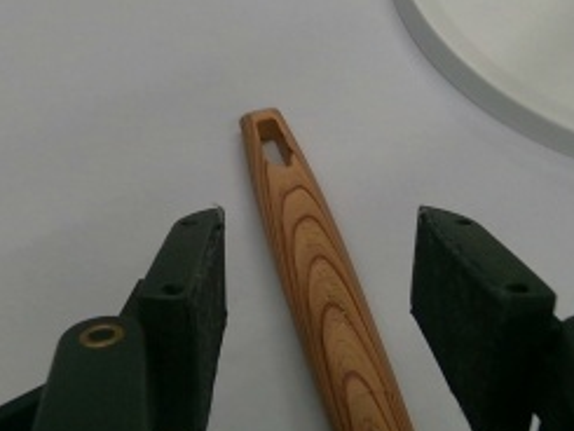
The image puts the surface at (474, 169) at a depth of 19.0 centimetres.
The z-distance from the camera to the handle at pixel (322, 279) is 14.8 centimetres.
The depth of the surface at (474, 83) is 20.2 centimetres.
Looking at the surface at (338, 17) and the surface at (202, 139), what sits nearer the lens is the surface at (202, 139).
Judging by eye, the surface at (240, 242) is 17.0 centimetres from the camera.
Looking through the camera, the surface at (425, 127) is about 19.7 centimetres away.
The distance separating the surface at (202, 139) and the handle at pixel (322, 279) is roughly 7.4 centimetres.
A string stretched from the surface at (474, 169) to the surface at (425, 298) would measure 10.6 centimetres.
